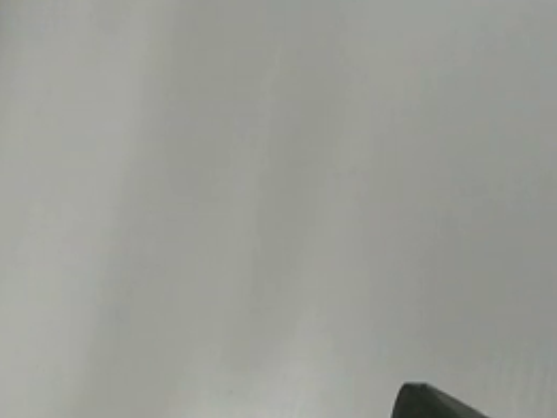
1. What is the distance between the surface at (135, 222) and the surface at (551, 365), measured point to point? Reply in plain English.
The actual distance between the surface at (135, 222) and the surface at (551, 365) is close to 24 centimeters.
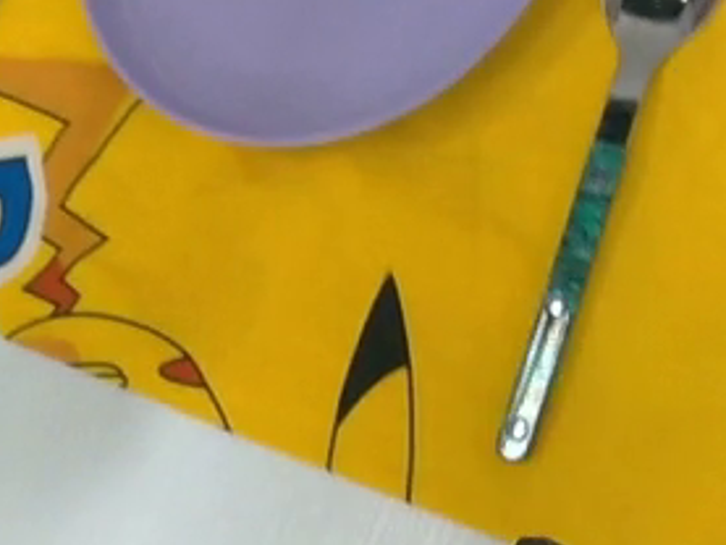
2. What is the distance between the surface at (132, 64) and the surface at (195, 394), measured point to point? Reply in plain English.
The actual distance between the surface at (132, 64) and the surface at (195, 394) is close to 14 centimeters.
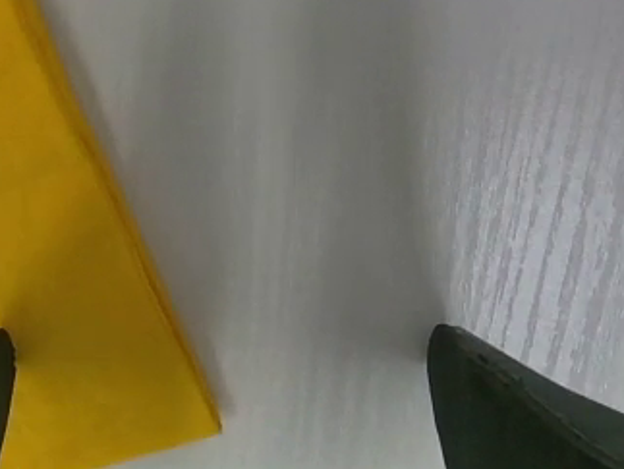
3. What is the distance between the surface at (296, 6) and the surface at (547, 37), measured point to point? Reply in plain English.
The actual distance between the surface at (296, 6) and the surface at (547, 37) is close to 4 centimeters.
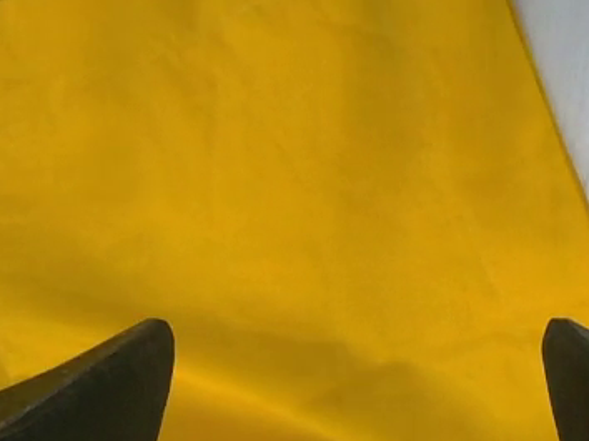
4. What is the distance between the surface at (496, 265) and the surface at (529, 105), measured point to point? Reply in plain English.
The actual distance between the surface at (496, 265) and the surface at (529, 105) is close to 6 centimeters.
